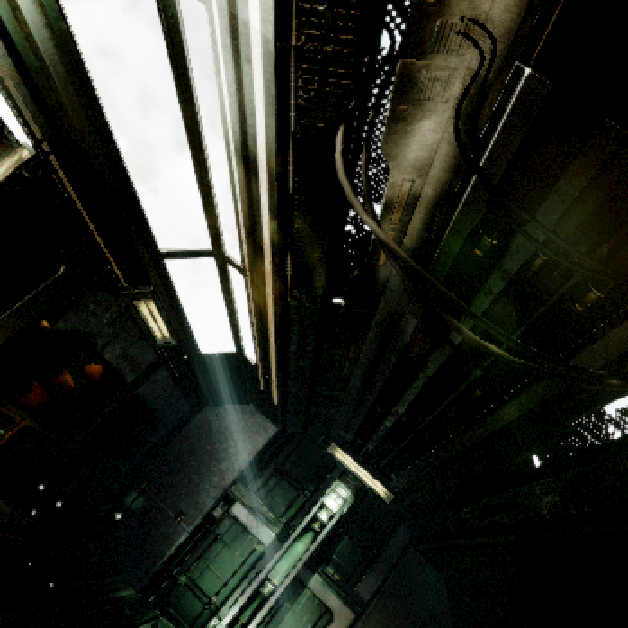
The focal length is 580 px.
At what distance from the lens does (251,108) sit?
3.80 metres

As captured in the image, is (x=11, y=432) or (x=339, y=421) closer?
(x=11, y=432)

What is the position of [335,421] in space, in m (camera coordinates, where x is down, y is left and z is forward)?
(2.14, -0.48, 11.78)

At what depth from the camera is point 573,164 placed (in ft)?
11.2

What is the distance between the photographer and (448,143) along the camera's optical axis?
3.67 m

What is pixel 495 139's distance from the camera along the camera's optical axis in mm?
3699

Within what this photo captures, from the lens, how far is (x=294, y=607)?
11.8 m

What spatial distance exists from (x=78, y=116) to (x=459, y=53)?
296 centimetres

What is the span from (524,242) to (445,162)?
0.95 meters

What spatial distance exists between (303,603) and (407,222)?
9.62 metres

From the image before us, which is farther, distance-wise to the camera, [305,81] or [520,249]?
[520,249]

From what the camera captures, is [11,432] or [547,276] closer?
[547,276]

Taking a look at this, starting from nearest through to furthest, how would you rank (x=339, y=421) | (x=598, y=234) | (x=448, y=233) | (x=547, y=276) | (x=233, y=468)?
(x=598, y=234) < (x=547, y=276) < (x=448, y=233) < (x=339, y=421) < (x=233, y=468)

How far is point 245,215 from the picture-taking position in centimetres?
523

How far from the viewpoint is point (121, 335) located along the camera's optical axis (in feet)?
26.7

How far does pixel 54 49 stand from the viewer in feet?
12.7

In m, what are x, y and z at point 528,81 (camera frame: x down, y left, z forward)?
(-1.36, -1.26, 3.20)

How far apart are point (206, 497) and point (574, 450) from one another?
29.6 ft

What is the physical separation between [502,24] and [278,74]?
4.21 ft

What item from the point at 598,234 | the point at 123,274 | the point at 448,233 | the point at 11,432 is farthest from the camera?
the point at 11,432

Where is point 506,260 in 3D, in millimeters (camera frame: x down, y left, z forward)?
(-446, -1574, 4557)

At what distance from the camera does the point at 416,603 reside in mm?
11810

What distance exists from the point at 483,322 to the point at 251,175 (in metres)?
2.97
